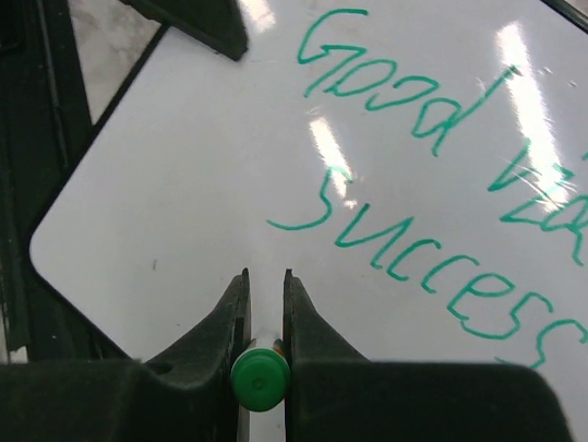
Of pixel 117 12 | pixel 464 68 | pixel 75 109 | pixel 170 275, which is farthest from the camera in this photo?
pixel 117 12

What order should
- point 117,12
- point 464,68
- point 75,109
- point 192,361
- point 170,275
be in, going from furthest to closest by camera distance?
point 117,12
point 75,109
point 170,275
point 464,68
point 192,361

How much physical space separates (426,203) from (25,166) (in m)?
0.34

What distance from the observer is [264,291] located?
0.798 ft

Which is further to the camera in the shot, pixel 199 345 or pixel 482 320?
pixel 482 320

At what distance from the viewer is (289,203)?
0.24m

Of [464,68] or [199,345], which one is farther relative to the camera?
[464,68]

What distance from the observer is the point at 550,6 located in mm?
208

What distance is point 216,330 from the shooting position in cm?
9.9

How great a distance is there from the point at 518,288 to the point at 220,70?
19.8cm

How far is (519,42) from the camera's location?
21.2 cm

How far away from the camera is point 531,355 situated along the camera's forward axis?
22.0 cm

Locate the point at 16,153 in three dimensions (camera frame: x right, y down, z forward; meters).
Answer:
(-0.247, -0.060, 0.375)

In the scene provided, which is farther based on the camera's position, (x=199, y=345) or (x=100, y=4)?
(x=100, y=4)

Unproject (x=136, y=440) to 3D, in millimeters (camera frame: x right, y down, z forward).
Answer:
(-13, 18, 35)

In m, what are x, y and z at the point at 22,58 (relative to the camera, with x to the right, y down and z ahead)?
(-0.263, -0.157, 0.409)

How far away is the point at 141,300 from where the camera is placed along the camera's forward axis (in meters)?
0.26

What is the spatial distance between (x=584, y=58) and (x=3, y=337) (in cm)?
41.3

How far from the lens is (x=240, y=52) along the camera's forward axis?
232mm

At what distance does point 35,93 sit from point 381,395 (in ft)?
1.51

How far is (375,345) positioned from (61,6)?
0.45 meters

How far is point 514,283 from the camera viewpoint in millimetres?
219

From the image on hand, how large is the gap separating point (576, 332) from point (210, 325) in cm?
20.1
